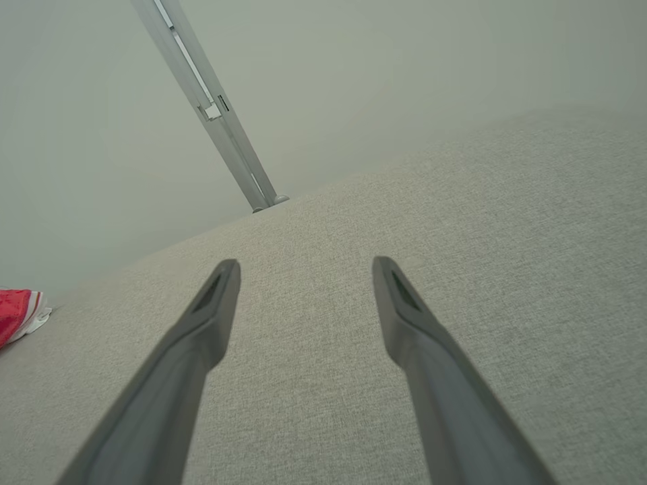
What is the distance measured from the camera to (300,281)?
0.310 metres

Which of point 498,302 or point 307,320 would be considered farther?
point 307,320

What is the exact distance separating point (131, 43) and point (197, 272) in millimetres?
537

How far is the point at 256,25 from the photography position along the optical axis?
2.059 ft

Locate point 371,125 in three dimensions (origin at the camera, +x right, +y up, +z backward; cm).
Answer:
(10.5, 26.1, -75.1)

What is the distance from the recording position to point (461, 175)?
14.35 inches

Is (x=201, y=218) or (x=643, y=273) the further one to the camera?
(x=201, y=218)

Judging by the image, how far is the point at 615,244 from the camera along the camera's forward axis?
23.6 cm

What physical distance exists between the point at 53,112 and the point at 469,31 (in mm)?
885

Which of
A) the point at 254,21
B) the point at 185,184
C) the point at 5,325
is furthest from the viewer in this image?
the point at 185,184

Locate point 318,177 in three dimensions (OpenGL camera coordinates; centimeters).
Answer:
(-1.3, 15.9, -81.2)

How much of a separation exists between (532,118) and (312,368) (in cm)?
40.5

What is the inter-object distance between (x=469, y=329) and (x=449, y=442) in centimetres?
17.4

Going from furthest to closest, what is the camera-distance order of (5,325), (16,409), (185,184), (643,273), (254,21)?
(185,184), (254,21), (5,325), (16,409), (643,273)

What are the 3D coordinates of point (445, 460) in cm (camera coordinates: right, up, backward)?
(2.3, -4.1, -6.4)

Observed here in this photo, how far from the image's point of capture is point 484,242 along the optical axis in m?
0.275

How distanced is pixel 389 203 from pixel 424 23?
1.612 feet

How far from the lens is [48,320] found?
462 millimetres

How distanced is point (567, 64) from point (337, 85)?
47.7cm

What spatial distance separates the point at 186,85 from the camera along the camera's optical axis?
26.25 inches

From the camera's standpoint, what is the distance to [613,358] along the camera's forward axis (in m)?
0.185

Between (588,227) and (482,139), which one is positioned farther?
(482,139)

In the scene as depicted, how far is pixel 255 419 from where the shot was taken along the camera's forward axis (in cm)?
22.1
